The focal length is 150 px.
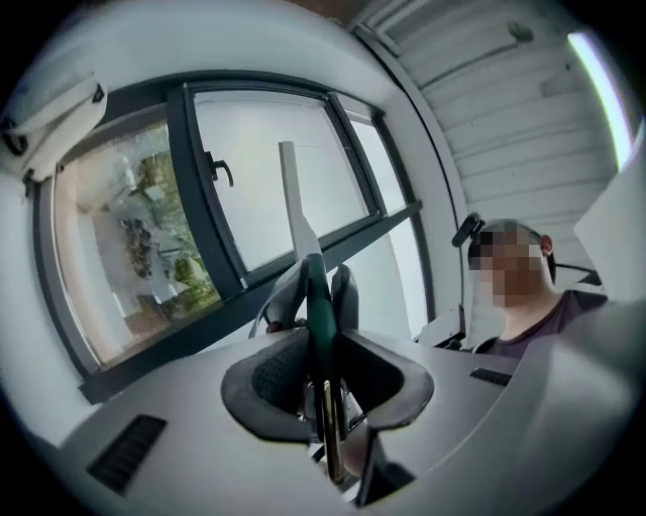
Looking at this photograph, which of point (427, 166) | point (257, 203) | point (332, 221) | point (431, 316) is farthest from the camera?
point (431, 316)

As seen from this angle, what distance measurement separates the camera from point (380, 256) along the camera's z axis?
937 mm

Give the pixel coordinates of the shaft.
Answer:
(296, 202)

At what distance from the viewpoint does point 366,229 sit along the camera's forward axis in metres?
0.71

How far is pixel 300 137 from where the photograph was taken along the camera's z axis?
0.65 m

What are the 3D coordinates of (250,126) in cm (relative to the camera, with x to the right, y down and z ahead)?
(-32.0, -56.9, 50.4)

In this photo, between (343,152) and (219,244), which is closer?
(219,244)

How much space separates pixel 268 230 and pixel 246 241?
0.311 ft

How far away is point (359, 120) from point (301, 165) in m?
0.89

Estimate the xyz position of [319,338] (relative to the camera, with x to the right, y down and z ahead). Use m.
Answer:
(-0.003, 0.056, 0.096)

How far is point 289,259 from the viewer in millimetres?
512

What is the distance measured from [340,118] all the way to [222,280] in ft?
3.26

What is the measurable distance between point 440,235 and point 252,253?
1.55m

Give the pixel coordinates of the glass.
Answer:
[273, 170]

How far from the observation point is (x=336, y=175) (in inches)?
30.46

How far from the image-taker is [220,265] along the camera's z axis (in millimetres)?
388

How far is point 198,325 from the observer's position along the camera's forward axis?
316 millimetres

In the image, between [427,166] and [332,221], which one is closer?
[332,221]

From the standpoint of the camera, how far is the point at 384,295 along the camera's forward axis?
3.129ft
